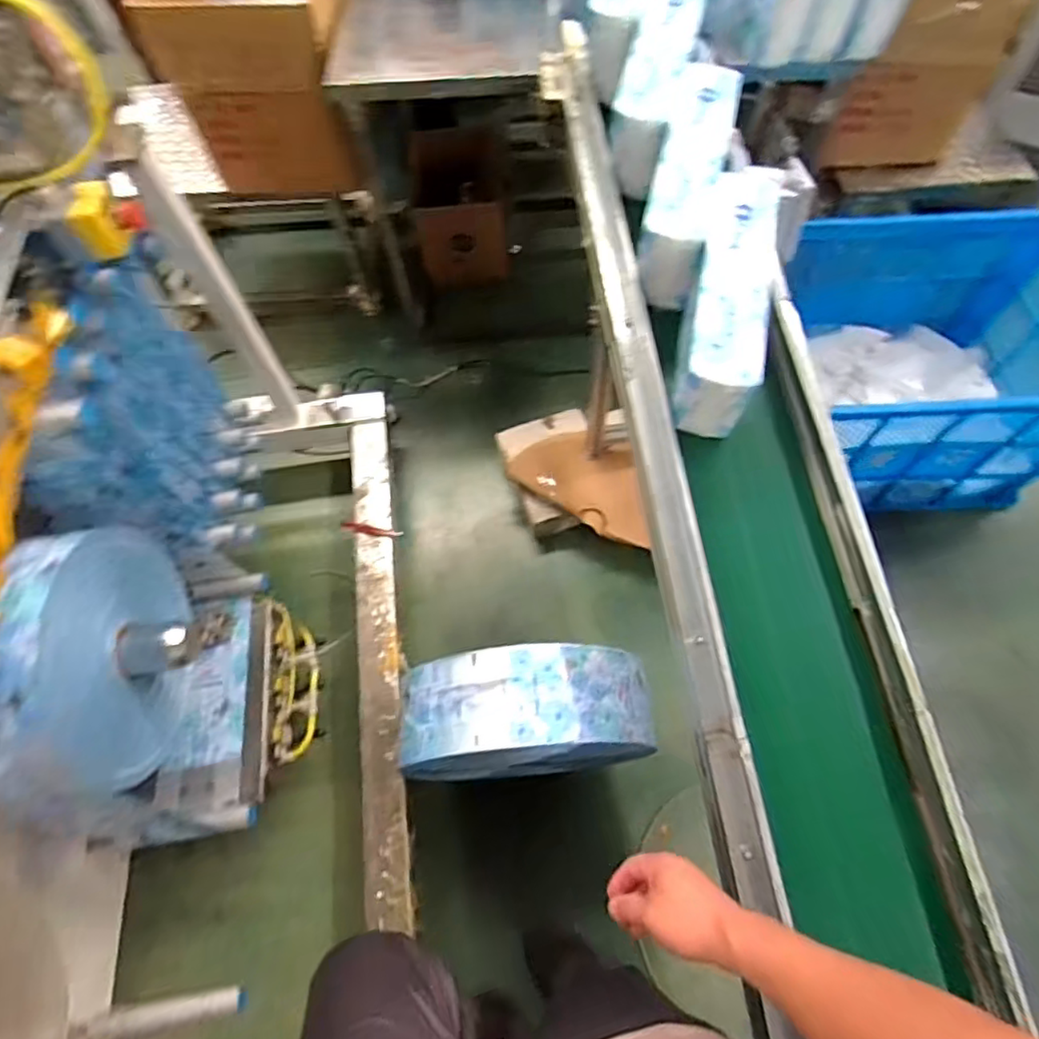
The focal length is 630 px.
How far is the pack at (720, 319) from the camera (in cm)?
89.1
